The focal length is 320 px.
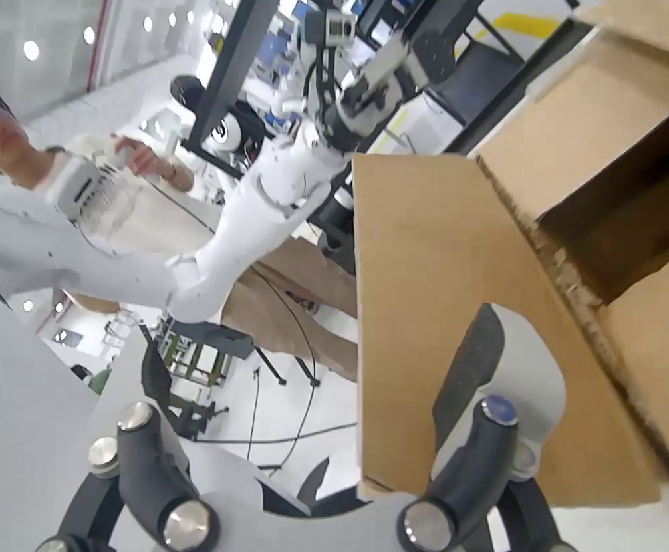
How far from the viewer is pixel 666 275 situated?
0.169 m

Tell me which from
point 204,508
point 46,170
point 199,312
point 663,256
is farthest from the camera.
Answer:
point 46,170

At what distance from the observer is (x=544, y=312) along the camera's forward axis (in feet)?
0.614

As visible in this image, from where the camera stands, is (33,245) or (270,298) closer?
(33,245)

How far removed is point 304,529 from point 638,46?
34.1cm

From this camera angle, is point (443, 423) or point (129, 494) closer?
point (129, 494)

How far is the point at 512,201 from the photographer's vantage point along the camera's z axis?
262 mm

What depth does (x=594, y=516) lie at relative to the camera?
23.7cm

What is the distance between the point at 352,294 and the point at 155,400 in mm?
1095

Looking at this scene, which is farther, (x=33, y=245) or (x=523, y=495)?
(x=33, y=245)

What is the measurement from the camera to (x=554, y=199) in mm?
232

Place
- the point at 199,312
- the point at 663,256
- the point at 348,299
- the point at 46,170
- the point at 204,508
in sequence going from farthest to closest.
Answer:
the point at 348,299
the point at 46,170
the point at 199,312
the point at 663,256
the point at 204,508

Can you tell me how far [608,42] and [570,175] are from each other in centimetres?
12.0

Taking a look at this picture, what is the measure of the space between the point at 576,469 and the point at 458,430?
0.103 m

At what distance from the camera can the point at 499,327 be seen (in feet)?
0.283

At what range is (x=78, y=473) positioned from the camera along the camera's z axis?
0.295m

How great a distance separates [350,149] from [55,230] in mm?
428

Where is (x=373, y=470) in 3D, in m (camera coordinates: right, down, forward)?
(0.015, 0.079, 0.122)

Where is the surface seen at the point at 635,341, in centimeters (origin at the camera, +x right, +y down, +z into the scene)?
(15.5, 3.4, 16.0)

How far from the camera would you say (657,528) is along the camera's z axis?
202 millimetres

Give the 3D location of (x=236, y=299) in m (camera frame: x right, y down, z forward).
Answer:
(-0.278, 0.082, 0.885)

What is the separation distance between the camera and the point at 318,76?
16.03 inches

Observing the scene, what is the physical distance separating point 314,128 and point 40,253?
40.9 centimetres
